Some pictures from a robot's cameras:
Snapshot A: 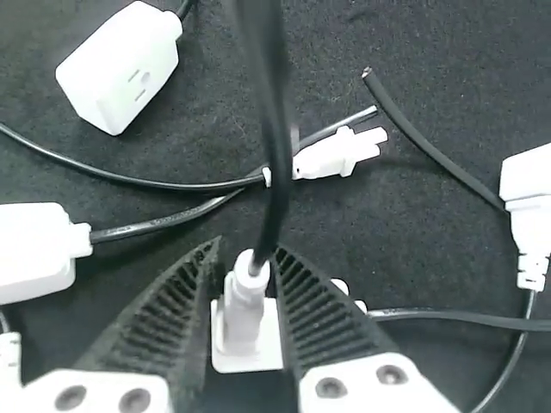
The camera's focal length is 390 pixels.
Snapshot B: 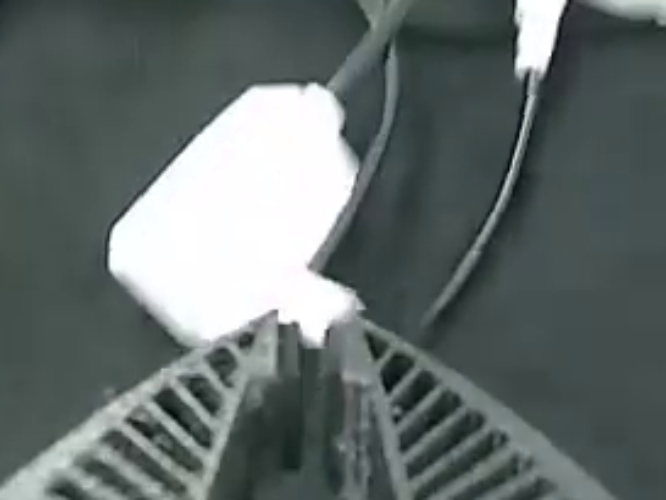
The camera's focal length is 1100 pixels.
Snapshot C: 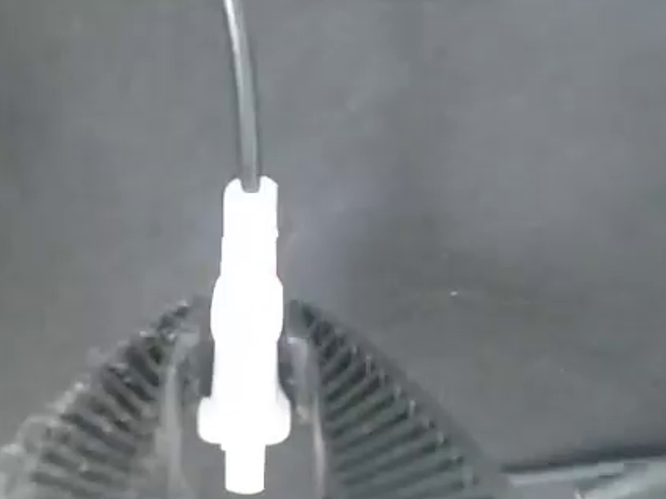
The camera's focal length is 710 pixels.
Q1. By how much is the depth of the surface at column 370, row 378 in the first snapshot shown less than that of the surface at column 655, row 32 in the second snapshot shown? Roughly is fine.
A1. 20 cm

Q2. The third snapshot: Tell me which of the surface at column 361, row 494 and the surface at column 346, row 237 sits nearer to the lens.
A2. The surface at column 361, row 494

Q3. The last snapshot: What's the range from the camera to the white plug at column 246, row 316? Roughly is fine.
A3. About 12 cm

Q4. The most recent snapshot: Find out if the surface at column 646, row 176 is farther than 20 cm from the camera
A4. No

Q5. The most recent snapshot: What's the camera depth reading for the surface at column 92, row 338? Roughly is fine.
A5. About 17 cm

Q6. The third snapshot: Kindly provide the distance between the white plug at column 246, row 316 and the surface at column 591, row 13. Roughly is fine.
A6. About 9 cm

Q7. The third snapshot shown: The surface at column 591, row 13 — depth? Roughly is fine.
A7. About 15 cm

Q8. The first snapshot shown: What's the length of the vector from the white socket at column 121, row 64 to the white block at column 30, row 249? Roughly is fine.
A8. About 7 cm

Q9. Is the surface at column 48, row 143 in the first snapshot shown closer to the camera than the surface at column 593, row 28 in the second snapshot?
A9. Yes

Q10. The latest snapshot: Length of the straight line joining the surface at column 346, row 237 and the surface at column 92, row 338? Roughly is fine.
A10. About 6 cm

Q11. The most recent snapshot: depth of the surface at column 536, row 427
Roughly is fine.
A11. About 19 cm

